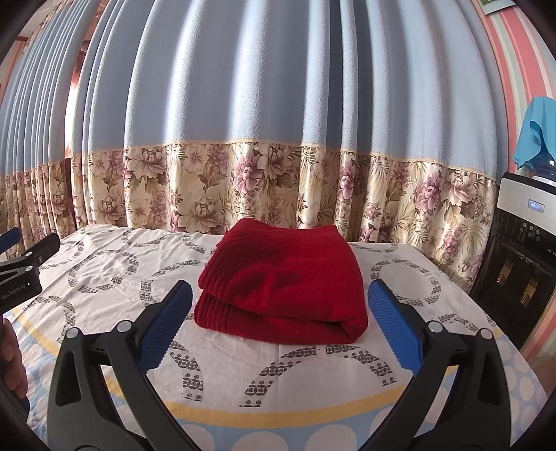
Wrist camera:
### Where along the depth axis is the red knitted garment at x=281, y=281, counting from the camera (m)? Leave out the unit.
0.248

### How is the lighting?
Bright, with light from behind the curtains

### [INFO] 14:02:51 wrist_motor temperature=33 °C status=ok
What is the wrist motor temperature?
33 °C

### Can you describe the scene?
A folded red garment lies on a table covered with a patterned cloth. Behind it hang long grey-blue curtains with a floral lower section. Black gripper parts show at the bottom and left edges, and a dark piece of furniture stands on the right.

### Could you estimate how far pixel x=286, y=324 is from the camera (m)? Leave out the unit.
0.230

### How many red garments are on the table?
One

